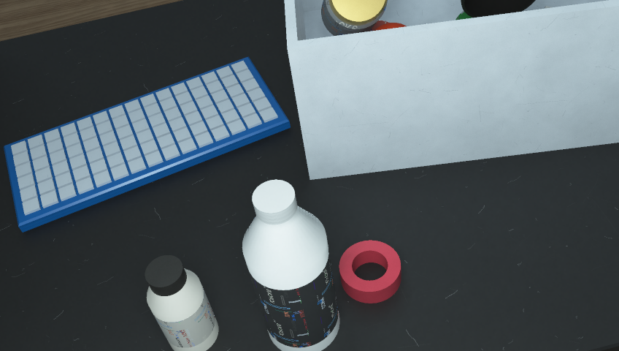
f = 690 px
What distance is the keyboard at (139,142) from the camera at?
76.0 cm.
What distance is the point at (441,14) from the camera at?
87.2 cm.
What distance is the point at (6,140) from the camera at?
81.3 cm.
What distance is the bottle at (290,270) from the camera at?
49.6 cm.
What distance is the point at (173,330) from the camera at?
56.7 cm.
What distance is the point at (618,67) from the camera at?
62.9 cm.
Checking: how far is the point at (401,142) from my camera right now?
68.4 cm.
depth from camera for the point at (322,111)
64.7 cm.
